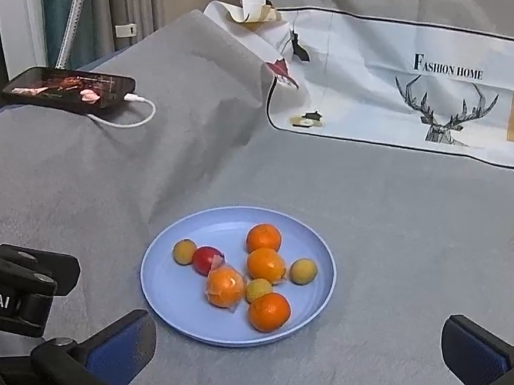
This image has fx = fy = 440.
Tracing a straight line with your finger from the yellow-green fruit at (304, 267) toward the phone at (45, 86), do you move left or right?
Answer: Left.
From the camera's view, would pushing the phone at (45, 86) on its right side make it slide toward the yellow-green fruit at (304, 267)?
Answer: No.
